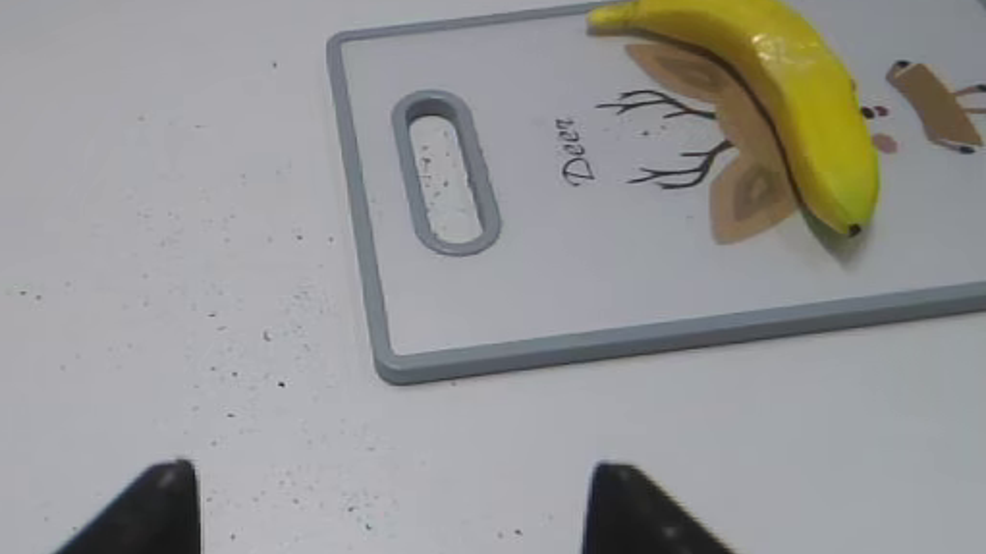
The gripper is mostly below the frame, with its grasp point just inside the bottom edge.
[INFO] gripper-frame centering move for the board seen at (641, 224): 0.12 m right, 0.05 m down
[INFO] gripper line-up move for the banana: 0.19 m right, 0.01 m up
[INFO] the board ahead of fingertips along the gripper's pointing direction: 0.31 m
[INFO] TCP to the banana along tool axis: 0.34 m
